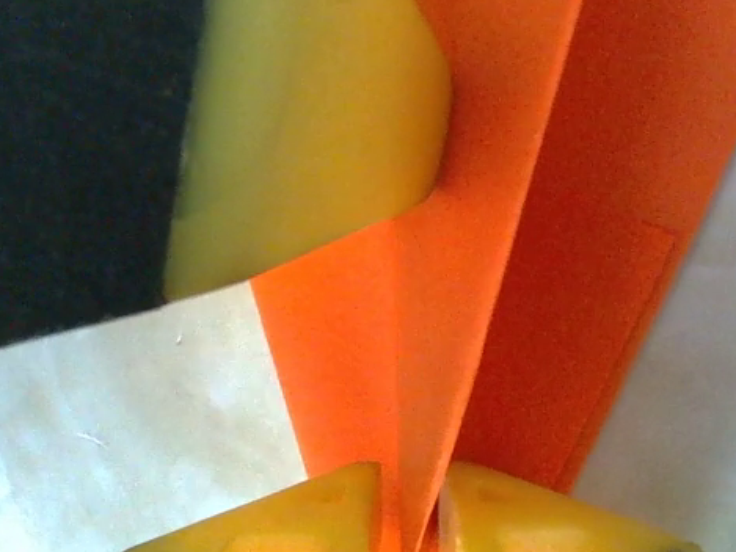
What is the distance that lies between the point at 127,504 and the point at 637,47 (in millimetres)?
134

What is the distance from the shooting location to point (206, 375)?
0.403 feet

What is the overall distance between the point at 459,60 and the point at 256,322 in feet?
0.20

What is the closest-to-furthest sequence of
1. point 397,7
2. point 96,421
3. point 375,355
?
point 397,7 → point 375,355 → point 96,421

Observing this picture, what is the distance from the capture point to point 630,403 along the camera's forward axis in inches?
3.11

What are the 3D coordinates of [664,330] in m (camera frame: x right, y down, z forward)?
(0.038, 0.007, 0.076)

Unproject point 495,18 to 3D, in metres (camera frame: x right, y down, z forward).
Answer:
(0.017, -0.034, 0.079)

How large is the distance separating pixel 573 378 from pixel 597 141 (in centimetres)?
3.1

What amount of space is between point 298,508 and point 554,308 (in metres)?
0.04

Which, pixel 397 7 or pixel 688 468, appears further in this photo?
pixel 688 468

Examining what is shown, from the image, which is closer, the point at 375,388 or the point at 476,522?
the point at 476,522

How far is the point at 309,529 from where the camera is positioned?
7.2cm

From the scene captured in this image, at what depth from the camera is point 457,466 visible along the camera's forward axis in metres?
0.09

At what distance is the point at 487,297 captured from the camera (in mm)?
84

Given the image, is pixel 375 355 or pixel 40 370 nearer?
pixel 375 355

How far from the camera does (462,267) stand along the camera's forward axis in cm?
8.5

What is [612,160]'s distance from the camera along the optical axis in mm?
75

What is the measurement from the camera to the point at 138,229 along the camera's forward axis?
0.04m

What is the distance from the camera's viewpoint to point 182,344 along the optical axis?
0.13 metres

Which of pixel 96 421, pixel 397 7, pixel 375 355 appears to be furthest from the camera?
pixel 96 421

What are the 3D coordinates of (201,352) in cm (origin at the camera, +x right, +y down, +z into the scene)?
(-3.2, 1.5, 12.3)
